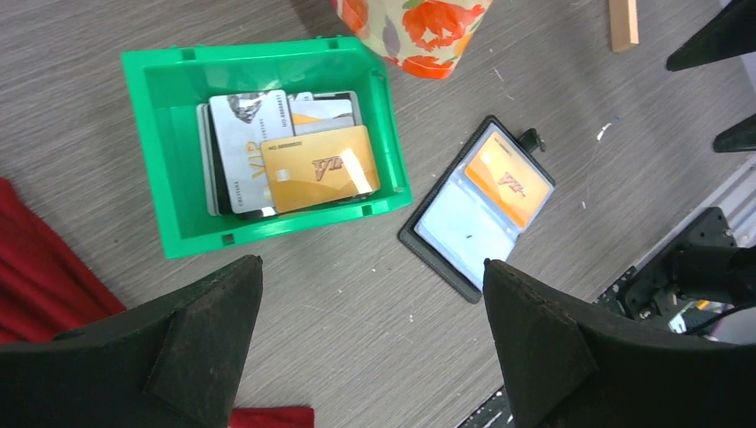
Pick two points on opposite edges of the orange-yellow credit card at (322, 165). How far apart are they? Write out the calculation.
Physical size ≈ 8.3 cm
Endpoints: (268, 178), (372, 155)
Size in the image = √((372 − 268)² + (178 − 155)²) = 107 px
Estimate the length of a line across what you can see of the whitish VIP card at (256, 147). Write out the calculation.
Physical size ≈ 8.4 cm
Endpoints: (247, 94), (268, 207)
Size in the image = √((268 − 247)² + (207 − 94)²) = 115 px
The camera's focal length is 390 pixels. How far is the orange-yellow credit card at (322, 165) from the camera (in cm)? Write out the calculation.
Depth = focal length × physical size ÷ size in the image = 390 × 8.3 ÷ 107 = 30.3 cm
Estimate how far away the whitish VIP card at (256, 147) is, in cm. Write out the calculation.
Depth = focal length × physical size ÷ size in the image = 390 × 8.4 ÷ 115 = 28.5 cm
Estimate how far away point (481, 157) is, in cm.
36.4
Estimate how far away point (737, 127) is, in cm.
24.8
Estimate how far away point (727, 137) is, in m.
0.252
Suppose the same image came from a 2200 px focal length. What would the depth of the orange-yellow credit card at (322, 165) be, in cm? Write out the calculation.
Depth = focal length × physical size ÷ size in the image = 2200 × 8.3 ÷ 107 = 170.7 cm
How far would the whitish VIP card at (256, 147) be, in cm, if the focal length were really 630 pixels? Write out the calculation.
Depth = focal length × physical size ÷ size in the image = 630 × 8.4 ÷ 115 = 46.0 cm
